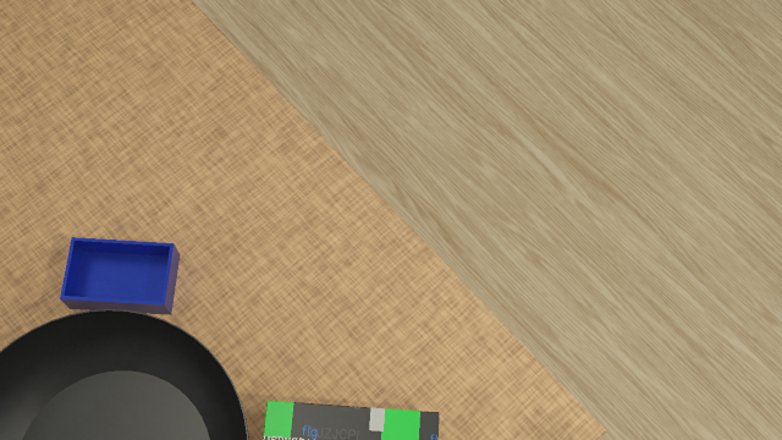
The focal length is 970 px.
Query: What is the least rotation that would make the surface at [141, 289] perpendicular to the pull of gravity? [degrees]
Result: Approx. 0 deg
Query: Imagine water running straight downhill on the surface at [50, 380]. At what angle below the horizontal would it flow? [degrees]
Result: Approx. 41 deg
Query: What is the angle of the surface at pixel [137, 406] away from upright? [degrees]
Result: Approx. 90 deg
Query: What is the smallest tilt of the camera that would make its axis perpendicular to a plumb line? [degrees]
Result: Approx. 68 deg
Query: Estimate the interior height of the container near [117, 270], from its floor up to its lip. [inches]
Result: Approx. 1.0 inches
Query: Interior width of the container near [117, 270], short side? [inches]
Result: Approx. 1.9 inches
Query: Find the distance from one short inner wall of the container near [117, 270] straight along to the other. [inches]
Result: Approx. 3.2 inches
